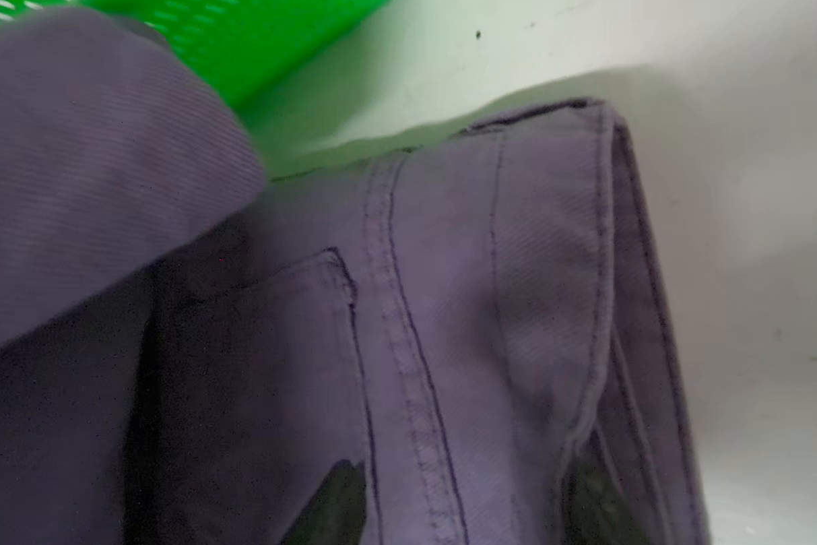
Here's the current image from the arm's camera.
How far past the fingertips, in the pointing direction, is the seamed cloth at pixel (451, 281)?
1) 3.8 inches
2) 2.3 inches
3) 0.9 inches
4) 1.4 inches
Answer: 4
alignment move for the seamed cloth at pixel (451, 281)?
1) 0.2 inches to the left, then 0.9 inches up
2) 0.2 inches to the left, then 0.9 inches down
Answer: 1
